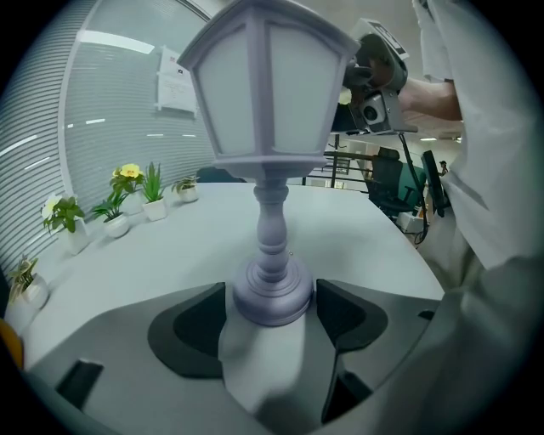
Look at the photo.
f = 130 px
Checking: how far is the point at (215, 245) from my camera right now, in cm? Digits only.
17.3
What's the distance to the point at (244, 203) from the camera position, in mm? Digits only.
330
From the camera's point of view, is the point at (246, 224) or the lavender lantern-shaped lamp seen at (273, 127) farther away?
point at (246, 224)
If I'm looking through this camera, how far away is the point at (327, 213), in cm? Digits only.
26.8
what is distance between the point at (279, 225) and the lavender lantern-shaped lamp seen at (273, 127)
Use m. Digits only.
0.042
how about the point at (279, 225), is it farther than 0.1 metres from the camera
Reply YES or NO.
NO
